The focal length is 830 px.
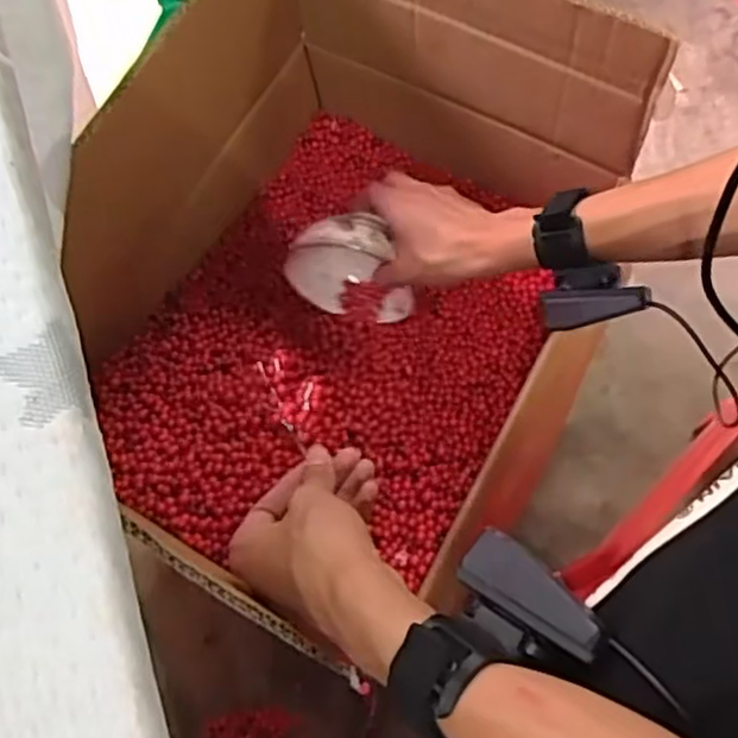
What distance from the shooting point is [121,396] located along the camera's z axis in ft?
2.15

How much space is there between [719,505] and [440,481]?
0.28 meters

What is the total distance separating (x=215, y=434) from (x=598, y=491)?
51.9 centimetres

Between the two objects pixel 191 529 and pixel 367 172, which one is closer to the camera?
pixel 191 529

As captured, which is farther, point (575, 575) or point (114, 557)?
point (575, 575)

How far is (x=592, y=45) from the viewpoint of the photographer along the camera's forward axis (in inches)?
21.53

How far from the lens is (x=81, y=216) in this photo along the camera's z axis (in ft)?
1.87

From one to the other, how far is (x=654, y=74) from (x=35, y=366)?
1.452ft

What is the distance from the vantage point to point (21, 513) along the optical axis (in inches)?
10.56

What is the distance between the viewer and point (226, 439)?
0.63 metres

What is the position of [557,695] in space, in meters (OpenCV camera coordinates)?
(0.071, 0.123, 0.313)

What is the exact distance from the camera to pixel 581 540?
3.098 ft

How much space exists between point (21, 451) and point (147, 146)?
373 millimetres

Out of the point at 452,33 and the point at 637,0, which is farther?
the point at 637,0

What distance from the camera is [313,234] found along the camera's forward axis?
652mm

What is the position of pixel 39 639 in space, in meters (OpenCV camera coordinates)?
(-0.097, 0.080, 0.253)

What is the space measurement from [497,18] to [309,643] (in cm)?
42.9

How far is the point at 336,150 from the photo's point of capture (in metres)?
0.80

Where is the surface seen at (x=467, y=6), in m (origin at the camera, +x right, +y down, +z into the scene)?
(0.070, -0.257, 0.577)

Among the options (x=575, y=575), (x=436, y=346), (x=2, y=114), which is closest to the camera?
(x=2, y=114)

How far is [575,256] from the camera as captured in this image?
21.22 inches

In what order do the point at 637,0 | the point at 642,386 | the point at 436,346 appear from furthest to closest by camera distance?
1. the point at 637,0
2. the point at 642,386
3. the point at 436,346
